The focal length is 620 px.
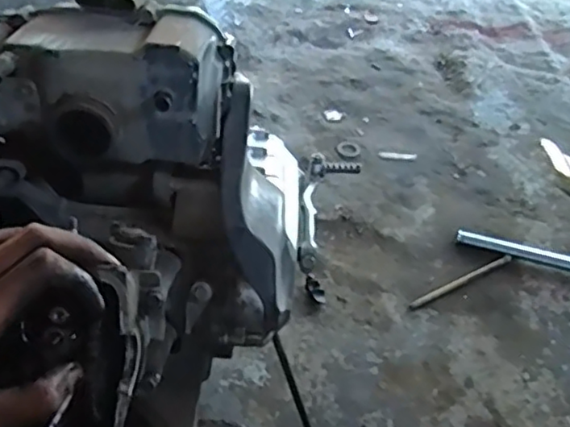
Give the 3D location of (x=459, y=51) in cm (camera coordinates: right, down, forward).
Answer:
(52.0, -48.5, 185.0)

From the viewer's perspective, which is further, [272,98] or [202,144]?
[272,98]

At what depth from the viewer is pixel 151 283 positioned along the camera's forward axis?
44.5cm

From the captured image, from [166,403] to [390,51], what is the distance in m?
1.511

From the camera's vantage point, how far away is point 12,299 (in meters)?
0.334

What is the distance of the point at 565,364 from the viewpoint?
102.6 cm

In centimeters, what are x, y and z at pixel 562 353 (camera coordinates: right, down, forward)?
(46.9, 23.6, 104.6)

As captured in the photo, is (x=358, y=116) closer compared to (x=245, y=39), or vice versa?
(x=358, y=116)

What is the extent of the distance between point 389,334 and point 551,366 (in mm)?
269

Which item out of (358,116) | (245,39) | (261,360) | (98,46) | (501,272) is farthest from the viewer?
(245,39)

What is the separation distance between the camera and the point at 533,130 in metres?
1.545

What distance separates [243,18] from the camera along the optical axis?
187.8 centimetres

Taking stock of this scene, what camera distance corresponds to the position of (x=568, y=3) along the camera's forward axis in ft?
7.347

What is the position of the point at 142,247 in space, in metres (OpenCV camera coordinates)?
(-0.104, 0.025, 0.448)

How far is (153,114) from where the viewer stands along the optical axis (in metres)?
0.509

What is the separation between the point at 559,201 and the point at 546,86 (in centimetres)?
50.9

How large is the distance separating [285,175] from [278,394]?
1.269 ft

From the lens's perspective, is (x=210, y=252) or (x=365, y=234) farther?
(x=365, y=234)

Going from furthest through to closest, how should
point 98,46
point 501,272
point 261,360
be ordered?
point 501,272 → point 261,360 → point 98,46

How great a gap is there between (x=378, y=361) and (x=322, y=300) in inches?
5.68

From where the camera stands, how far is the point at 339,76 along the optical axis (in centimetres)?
169.4

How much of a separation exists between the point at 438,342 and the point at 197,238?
64.1cm

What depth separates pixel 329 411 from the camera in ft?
3.000
